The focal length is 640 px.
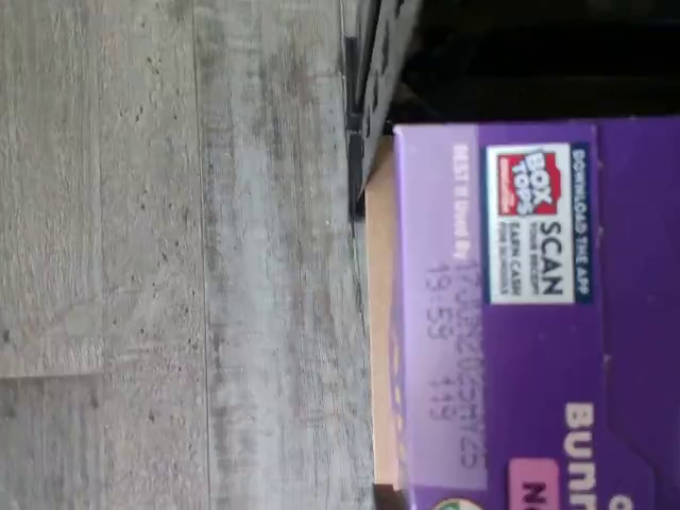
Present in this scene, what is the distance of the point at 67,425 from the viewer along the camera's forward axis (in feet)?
1.174

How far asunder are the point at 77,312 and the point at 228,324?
84 millimetres

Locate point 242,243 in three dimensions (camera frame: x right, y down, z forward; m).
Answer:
(-0.062, -0.013, 0.371)

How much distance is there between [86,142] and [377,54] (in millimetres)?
227

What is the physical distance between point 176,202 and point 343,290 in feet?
0.358

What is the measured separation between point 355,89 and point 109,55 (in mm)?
147

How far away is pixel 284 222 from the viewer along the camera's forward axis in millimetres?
374

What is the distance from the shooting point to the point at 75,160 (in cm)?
36.9

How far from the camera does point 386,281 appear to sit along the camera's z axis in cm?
29.5

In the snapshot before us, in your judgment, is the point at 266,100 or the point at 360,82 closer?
the point at 360,82

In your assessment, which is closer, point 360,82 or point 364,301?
point 360,82

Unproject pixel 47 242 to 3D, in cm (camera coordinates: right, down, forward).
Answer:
(-17.1, -1.3, 36.5)

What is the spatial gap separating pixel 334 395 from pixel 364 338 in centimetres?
3.7

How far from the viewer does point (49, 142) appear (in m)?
0.369

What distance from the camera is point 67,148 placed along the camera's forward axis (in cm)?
36.9

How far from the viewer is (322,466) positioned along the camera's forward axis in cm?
36.5

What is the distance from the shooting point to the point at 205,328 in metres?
0.367

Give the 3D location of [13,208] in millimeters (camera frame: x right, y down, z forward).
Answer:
(-190, -33, 366)

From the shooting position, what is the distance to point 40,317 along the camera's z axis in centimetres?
36.2

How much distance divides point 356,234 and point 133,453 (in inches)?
6.91
